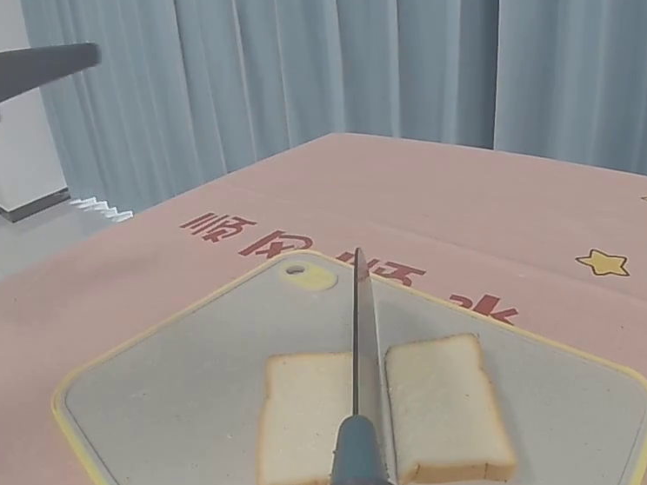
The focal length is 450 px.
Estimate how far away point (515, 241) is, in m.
0.333
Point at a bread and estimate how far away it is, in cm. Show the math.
Pixel: (444, 409)
Endpoints: (392, 421), (498, 405)
Size in pixels = sqrt((498 - 392)**2 + (421 - 405)**2) = 107 px
Actual size ~ 4.5 cm
Distance = focal length * actual size / size in pixels = 450 * 4.5 / 107 = 18.9 cm
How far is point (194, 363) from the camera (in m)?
0.230
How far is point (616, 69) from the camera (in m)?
0.797
